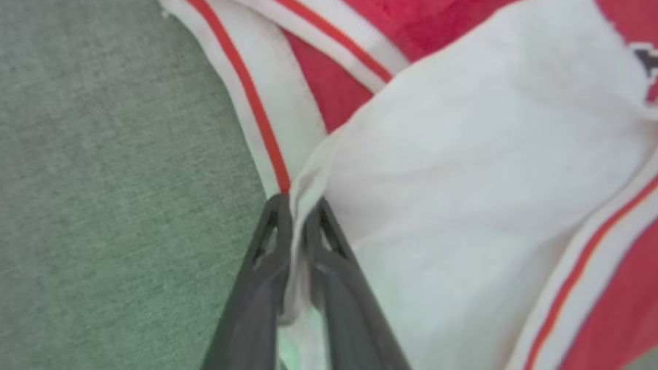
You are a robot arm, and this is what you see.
distance from the surface at (265,34) to the white sleeve seen at (493,188) is roughly 80 mm
Looking through the camera, the white sleeve seen at (493,188) is about 111 mm away.
The straight-line distance between the surface at (440,50) and the surface at (42,120) is 112 mm.
Looking through the camera, the surface at (440,50) is about 98 mm away.
As the crow flies, the surface at (160,51) to the surface at (364,341) is 91 mm.
